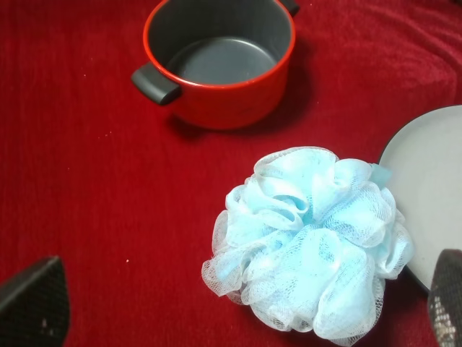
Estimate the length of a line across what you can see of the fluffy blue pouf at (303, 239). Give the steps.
Actual size ≈ 13.2 cm
Edge pixels: (220, 214), (401, 270)
Size in pixels = sqrt((401 - 220)^2 + (270 - 214)^2) = 189 px
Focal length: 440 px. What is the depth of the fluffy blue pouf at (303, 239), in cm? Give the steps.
Depth = focal length * actual size / size in pixels = 440 * 13.2 / 189 = 30.7 cm
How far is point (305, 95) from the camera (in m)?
0.476
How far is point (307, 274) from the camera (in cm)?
28.5
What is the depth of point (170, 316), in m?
0.355
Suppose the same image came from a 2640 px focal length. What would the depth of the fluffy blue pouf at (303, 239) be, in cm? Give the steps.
Depth = focal length * actual size / size in pixels = 2640 * 13.2 / 189 = 184.4 cm
